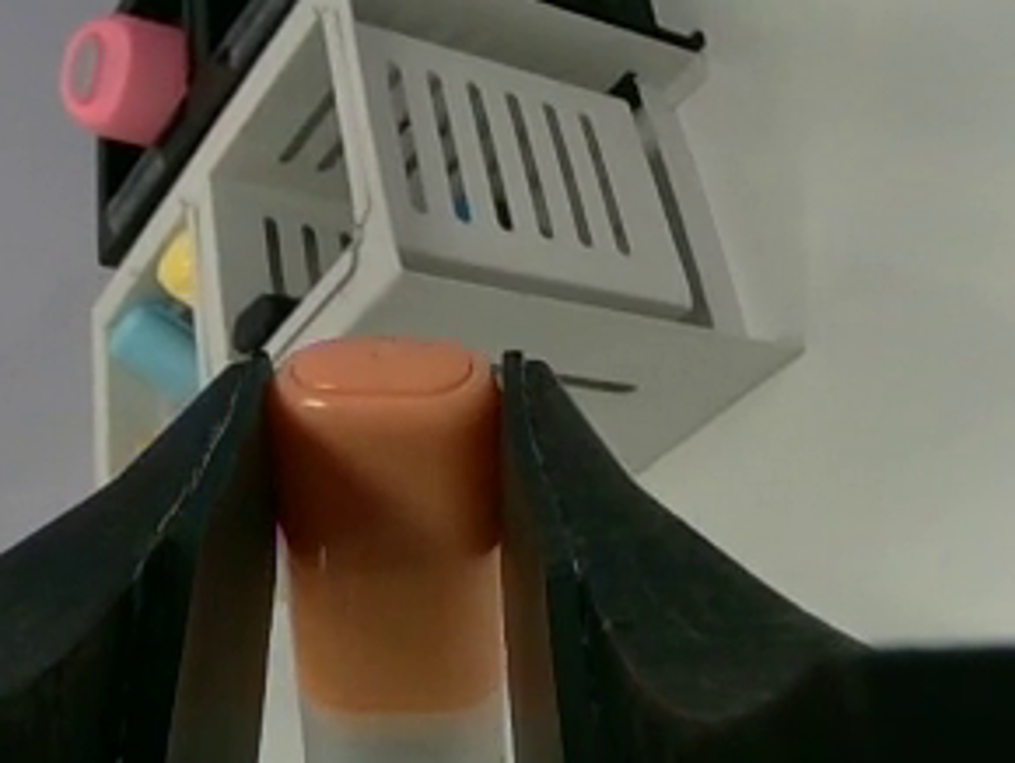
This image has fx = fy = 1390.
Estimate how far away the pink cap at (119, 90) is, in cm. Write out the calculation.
Actual size ≈ 3.9 cm
Opposite edges: (109, 134), (137, 18)
Size in pixels = √((137 − 109)² + (134 − 18)²) = 119 px
Distance from the camera = focal length × actual size ÷ size in pixels = 1390 × 3.9 ÷ 119 = 45.6 cm
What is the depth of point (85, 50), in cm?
46.4
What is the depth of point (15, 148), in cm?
64.1
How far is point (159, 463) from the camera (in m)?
0.114
